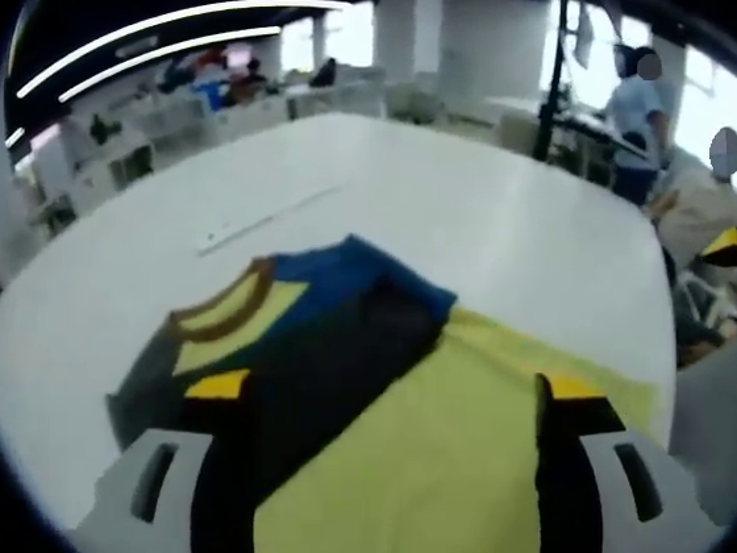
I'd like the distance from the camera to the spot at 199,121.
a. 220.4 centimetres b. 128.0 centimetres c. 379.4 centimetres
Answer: b. 128.0 centimetres
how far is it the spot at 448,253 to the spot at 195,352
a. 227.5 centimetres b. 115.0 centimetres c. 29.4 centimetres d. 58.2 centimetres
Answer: c. 29.4 centimetres
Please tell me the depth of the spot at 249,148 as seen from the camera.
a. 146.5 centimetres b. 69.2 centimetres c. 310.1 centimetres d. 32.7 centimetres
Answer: b. 69.2 centimetres
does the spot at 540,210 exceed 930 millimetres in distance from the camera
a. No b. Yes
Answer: a. No
